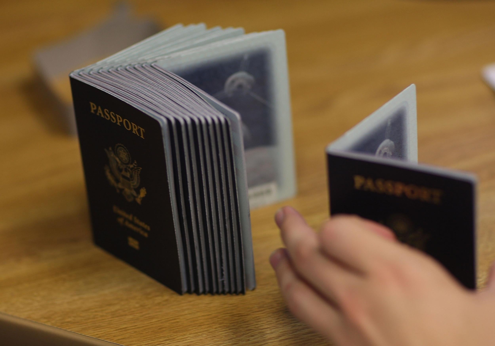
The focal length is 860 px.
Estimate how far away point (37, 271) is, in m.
0.616
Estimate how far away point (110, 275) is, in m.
0.609
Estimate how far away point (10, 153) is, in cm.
76.2
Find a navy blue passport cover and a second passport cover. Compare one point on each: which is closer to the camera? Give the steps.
Navy blue passport cover: at (127, 183), depth ≈ 57.8 cm
Second passport cover: at (405, 187), depth ≈ 47.1 cm
Comparison: 47.1 < 57.8
Answer: second passport cover
